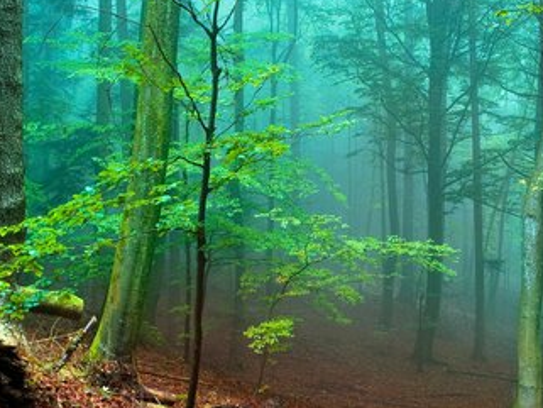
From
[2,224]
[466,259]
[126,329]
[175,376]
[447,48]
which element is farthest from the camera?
[466,259]

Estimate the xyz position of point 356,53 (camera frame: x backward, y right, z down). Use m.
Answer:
(-20.36, 2.58, -4.57)

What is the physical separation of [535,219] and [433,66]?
34.0ft

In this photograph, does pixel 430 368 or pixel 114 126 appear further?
pixel 430 368

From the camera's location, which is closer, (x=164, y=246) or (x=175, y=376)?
(x=175, y=376)

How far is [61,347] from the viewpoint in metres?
7.63

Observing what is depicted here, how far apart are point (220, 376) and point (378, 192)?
34736 mm

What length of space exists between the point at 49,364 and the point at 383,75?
1657 centimetres

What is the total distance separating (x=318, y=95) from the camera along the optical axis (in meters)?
44.7

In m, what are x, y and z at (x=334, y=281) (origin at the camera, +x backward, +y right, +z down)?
(-13.21, 1.26, 1.57)

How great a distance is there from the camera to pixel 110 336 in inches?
343

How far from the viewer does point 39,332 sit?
10.5 meters

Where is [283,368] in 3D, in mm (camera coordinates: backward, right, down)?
(-17588, 320, 4406)

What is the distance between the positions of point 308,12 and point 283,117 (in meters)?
10.2

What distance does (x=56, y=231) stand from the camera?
5.18 m

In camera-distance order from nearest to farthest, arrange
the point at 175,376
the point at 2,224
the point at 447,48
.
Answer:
1. the point at 2,224
2. the point at 175,376
3. the point at 447,48

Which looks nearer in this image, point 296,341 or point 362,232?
point 296,341

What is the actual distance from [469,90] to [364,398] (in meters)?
10.1

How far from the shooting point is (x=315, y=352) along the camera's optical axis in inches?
798

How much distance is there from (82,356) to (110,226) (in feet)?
8.90

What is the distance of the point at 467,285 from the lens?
36.5m

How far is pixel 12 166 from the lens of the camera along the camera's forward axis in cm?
602

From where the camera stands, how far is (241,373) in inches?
600
